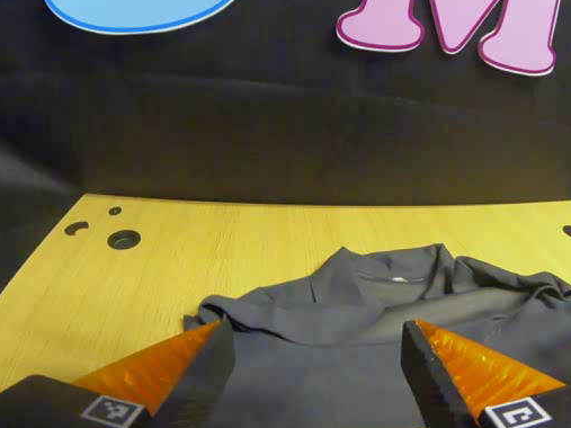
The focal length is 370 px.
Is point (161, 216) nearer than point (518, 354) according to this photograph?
No

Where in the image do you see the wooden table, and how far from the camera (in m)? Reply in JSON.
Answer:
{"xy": [301, 239], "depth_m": 0.551}

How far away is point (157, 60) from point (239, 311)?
1.170 ft

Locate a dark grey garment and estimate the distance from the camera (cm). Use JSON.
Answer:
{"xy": [378, 341], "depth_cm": 35.9}

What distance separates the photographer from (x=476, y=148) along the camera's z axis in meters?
0.51

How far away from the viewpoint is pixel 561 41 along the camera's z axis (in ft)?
1.10

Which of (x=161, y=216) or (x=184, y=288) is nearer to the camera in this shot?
(x=184, y=288)

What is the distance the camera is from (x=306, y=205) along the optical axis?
2.061 ft

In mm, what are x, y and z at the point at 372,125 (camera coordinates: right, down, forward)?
(120, -139, 476)

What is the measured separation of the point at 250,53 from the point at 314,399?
427 millimetres

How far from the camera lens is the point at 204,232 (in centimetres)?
55.6

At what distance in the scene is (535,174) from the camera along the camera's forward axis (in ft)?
1.83

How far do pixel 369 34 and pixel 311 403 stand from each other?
44.6 cm

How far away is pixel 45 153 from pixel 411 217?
644mm

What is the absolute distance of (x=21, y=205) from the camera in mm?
493

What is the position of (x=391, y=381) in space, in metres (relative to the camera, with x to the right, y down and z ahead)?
(0.097, 0.190, 0.309)

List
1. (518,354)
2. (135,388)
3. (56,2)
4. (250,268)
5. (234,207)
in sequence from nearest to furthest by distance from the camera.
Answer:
1. (135,388)
2. (56,2)
3. (518,354)
4. (250,268)
5. (234,207)

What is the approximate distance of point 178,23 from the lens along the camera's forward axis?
322 mm

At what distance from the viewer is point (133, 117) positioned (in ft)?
1.52
